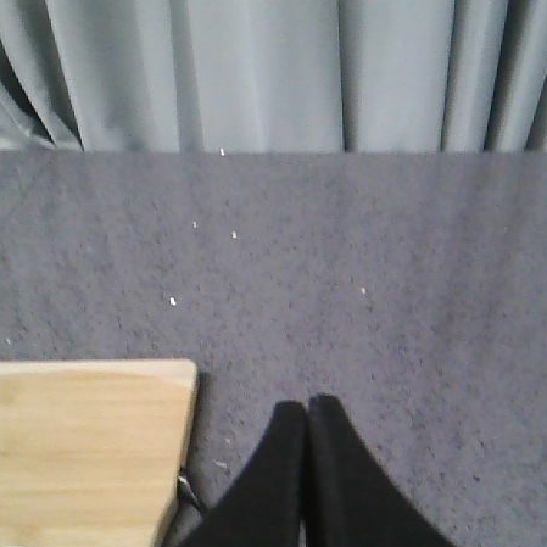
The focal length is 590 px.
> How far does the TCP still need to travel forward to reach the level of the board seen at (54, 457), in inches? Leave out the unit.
7.5
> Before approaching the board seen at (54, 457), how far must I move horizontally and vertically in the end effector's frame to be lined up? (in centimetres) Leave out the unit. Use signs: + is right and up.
(-14.7, -14.7)
